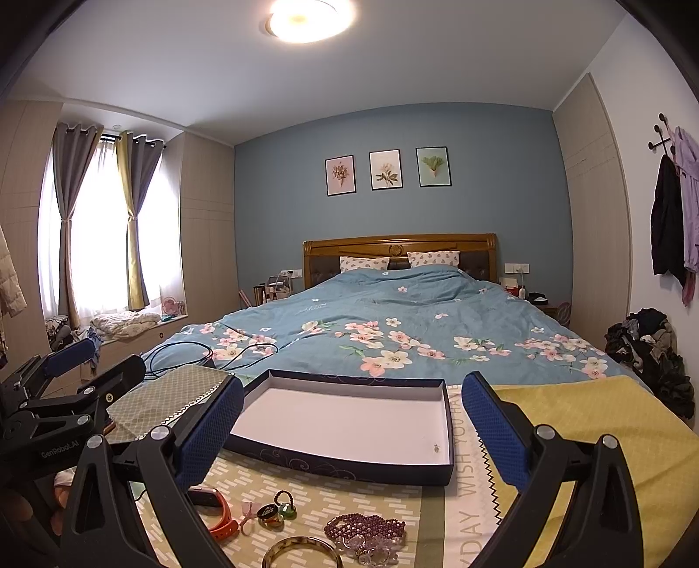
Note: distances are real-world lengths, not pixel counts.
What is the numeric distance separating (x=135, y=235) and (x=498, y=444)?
285.9 cm

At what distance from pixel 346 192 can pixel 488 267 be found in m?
1.503

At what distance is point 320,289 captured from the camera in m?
1.981

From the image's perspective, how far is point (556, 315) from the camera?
6.580 ft

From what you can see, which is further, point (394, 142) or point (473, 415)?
point (394, 142)

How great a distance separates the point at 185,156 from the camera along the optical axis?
2.042 m

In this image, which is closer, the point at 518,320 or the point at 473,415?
the point at 473,415

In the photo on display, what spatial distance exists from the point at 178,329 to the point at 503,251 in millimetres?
3102

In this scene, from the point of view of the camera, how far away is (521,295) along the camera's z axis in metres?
2.015

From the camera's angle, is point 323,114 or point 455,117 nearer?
point 455,117

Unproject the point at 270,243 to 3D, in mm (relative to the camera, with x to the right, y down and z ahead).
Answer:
(-890, -646, 2814)

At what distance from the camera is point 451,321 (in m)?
1.124

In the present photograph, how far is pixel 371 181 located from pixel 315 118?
1.006 metres

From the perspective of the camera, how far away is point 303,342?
0.814m

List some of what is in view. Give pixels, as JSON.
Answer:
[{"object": "gold bangle", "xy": [301, 552]}, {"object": "purple bead bracelet", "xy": [365, 526]}]

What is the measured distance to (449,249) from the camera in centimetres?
218.0

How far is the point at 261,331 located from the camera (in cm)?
118.5

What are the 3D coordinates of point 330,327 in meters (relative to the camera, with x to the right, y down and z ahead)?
(-0.074, 0.087, 0.933)
